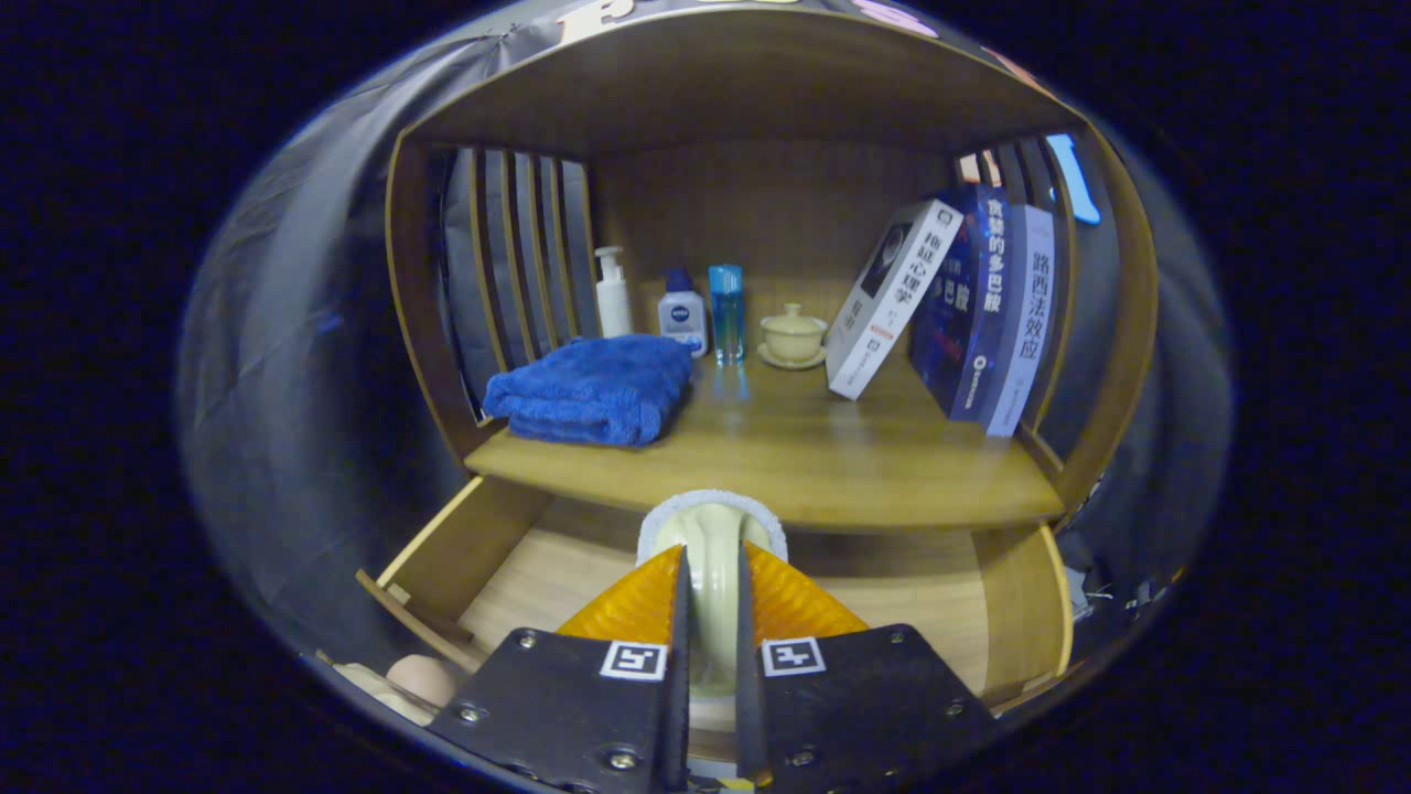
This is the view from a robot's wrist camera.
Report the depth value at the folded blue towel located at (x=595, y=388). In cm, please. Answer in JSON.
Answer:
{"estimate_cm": 27.7}
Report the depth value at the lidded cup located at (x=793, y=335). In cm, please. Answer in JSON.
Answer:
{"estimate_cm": 39.2}
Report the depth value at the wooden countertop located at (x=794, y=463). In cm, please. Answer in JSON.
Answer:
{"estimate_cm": 26.9}
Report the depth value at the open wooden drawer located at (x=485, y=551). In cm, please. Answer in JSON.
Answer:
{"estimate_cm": 28.3}
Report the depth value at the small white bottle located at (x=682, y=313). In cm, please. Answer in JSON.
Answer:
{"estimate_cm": 44.4}
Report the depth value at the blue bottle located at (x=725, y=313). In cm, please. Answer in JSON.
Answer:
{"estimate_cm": 41.7}
